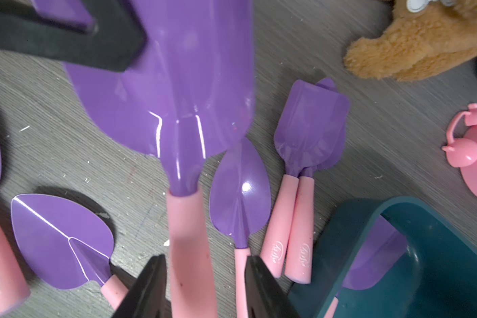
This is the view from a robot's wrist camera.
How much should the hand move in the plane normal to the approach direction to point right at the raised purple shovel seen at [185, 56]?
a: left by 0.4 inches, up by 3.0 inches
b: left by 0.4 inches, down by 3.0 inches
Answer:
a
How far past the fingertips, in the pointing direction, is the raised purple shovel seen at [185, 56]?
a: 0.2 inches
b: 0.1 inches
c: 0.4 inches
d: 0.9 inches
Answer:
d
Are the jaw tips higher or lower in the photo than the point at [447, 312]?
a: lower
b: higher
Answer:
b
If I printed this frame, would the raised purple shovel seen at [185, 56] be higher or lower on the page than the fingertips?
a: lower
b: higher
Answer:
b
